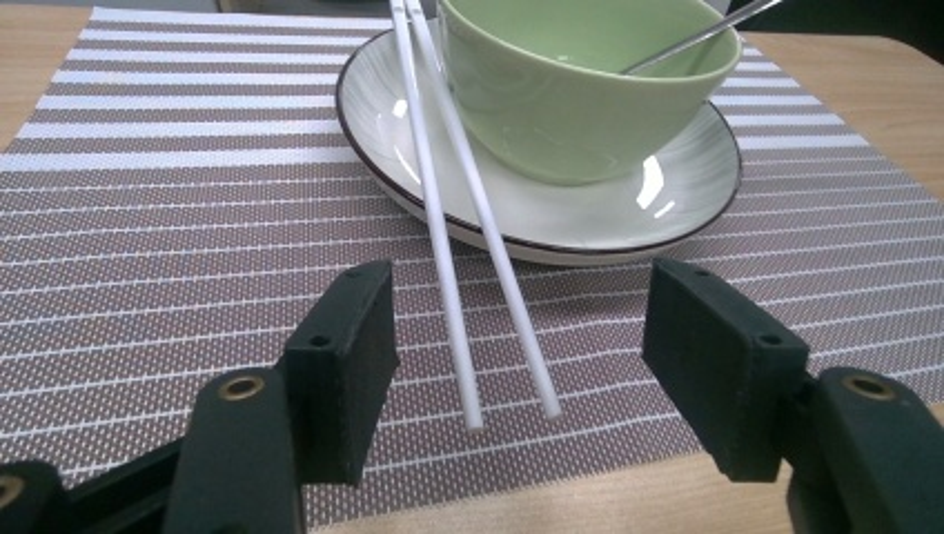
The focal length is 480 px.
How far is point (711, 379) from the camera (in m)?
0.083
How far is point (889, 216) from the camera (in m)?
0.249
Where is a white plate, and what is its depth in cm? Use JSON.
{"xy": [604, 223], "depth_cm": 20.5}
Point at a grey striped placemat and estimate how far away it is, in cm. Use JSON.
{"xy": [194, 203], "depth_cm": 19.4}
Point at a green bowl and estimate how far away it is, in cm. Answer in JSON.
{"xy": [571, 121], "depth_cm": 16.9}
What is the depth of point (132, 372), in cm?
14.7
